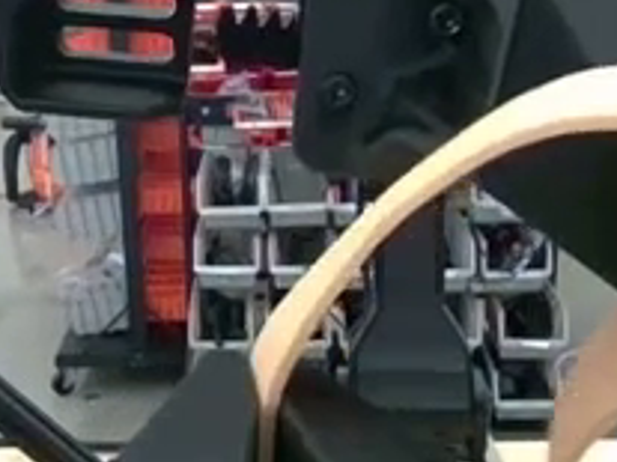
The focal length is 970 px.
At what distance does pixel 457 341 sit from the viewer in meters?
0.558

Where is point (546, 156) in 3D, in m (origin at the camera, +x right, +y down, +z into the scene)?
(0.025, -0.008, 0.107)

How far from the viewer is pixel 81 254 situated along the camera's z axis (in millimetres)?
3237

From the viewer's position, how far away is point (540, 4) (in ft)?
0.362

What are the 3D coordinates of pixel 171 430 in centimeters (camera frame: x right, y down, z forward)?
(-1.2, 1.7, 8.1)

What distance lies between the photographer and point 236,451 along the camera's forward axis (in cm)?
7.8

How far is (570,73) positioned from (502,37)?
0.54 inches

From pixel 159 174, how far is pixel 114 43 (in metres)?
2.376

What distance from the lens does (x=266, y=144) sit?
219.9 centimetres

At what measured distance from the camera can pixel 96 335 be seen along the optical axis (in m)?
2.734

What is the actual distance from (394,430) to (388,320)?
0.466 meters

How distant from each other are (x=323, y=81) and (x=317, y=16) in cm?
1.0

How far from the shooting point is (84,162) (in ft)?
8.832

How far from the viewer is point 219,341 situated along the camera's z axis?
88.44 inches

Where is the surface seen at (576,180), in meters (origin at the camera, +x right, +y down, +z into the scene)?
(0.027, -0.005, 0.104)

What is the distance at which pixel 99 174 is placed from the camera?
2.669 metres
